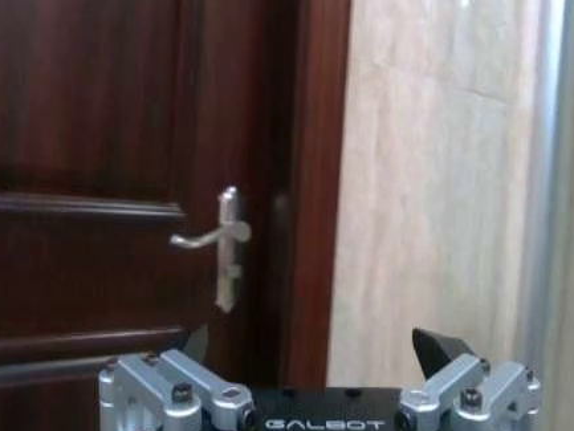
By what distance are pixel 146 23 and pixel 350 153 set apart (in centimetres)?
31.9

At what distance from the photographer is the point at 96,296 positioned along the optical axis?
576mm

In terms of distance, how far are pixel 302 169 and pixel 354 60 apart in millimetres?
155

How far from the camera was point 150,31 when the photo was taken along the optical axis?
1.926 ft

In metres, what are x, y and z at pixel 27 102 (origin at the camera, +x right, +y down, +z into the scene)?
(-0.317, -0.103, 0.526)

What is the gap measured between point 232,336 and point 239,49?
1.068 ft

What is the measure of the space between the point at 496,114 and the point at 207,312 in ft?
1.932

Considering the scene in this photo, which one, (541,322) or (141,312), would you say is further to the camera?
(541,322)

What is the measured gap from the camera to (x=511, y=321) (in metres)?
0.866

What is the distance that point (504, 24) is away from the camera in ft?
2.632

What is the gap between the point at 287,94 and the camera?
2.041ft

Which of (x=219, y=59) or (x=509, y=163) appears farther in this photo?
(x=509, y=163)

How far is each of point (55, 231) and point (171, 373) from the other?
46.9 cm

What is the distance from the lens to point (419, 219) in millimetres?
724

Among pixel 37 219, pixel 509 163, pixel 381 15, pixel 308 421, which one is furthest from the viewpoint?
pixel 509 163

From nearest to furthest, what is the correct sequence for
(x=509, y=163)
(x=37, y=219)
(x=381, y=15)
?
(x=37, y=219), (x=381, y=15), (x=509, y=163)

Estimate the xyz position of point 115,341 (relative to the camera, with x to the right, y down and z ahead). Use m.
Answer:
(-0.233, 0.128, 0.593)

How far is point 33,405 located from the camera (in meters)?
0.551

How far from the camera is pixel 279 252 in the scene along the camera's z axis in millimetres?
627

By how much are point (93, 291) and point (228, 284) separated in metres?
0.183

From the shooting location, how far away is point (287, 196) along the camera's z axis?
24.25 inches

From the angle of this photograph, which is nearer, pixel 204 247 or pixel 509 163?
pixel 204 247

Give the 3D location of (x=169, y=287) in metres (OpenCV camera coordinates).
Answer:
(-0.169, 0.076, 0.621)
